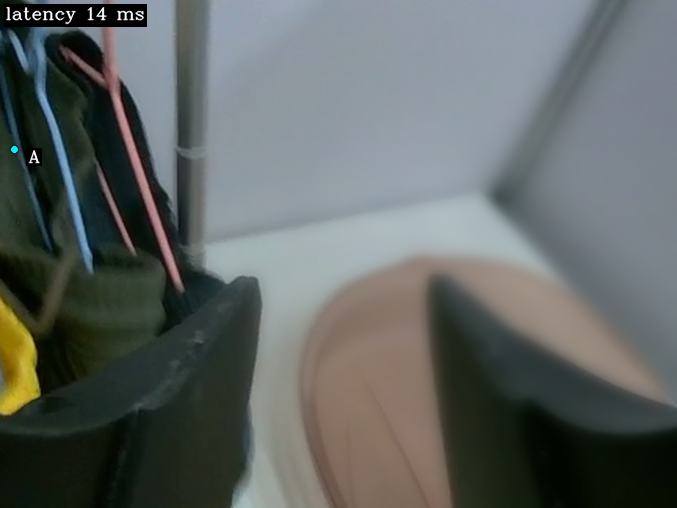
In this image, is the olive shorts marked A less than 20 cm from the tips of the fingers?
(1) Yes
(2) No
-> (2) No
